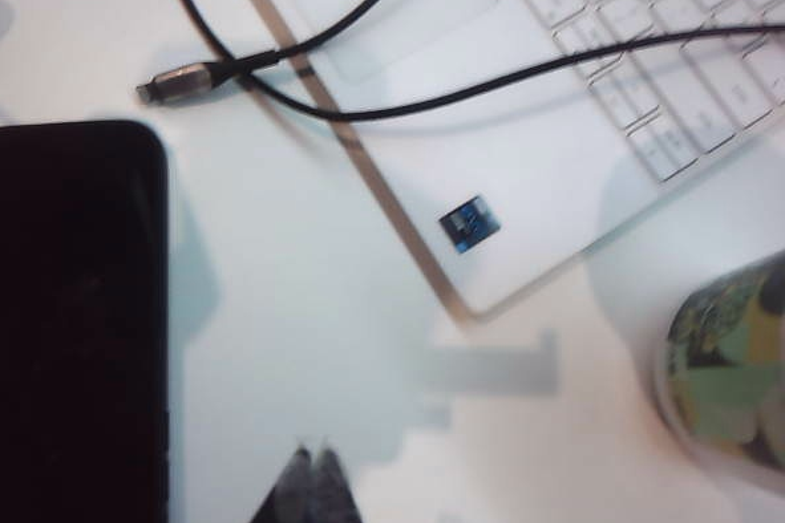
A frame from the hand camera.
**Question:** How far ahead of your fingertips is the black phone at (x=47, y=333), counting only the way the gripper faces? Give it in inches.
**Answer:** 3.1in.

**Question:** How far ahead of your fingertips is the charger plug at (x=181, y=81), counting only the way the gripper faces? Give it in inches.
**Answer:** 5.7in.

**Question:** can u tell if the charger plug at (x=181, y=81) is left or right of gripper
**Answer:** Left.

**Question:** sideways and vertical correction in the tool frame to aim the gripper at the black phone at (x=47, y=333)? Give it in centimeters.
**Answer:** 9.2cm left, then 4.7cm down.

